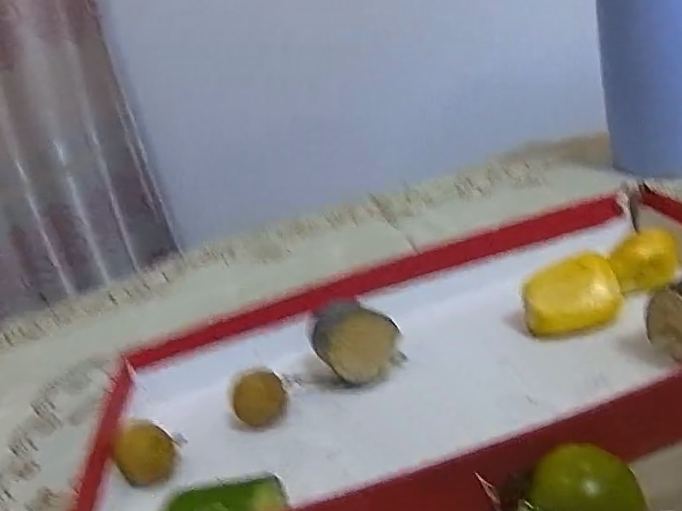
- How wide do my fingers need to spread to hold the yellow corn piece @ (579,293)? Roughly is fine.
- 5 cm
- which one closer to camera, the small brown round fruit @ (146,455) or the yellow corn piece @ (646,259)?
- The small brown round fruit
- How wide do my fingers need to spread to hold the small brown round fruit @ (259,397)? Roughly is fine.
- 3 cm
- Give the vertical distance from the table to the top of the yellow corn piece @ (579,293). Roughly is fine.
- 3 cm
